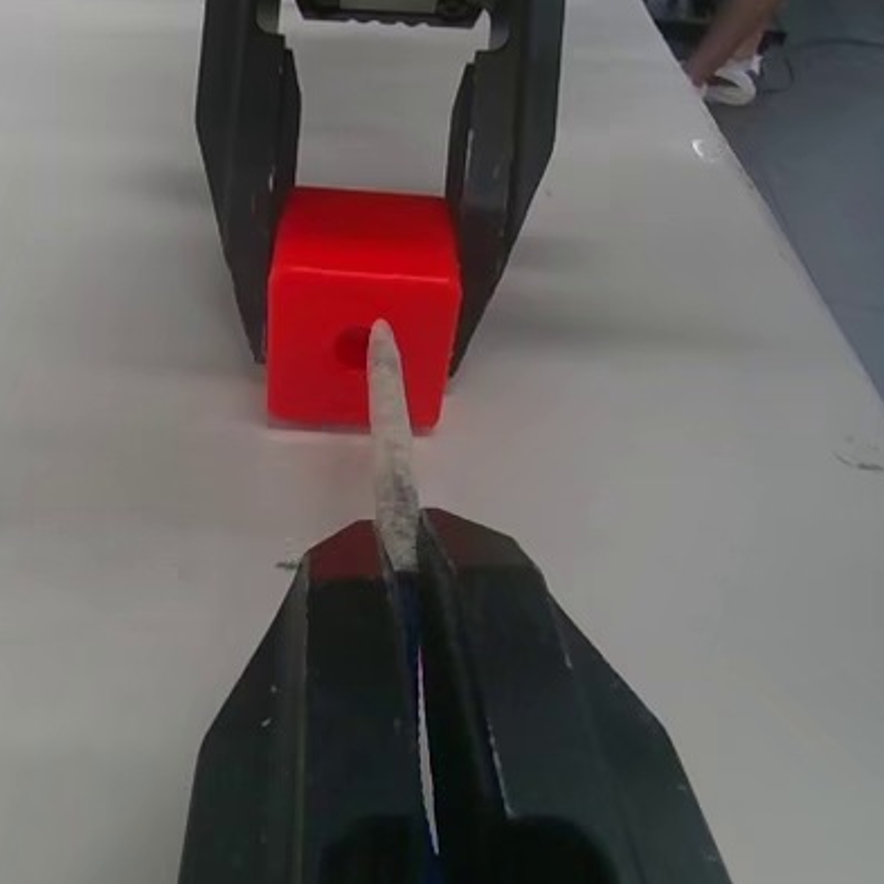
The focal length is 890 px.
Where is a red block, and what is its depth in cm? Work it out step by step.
Location: (363, 257)
Edge pixels: (267, 305), (456, 313)
Span in pixels = √((456 - 267)² + (313 - 305)²) = 189 px
True span ≈ 2.8 cm
Distance from the camera = focal length × true span / span in pixels = 890 × 2.8 / 189 = 13.2 cm
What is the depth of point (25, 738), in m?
0.109
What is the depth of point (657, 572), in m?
0.130
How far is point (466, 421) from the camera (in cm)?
15.1
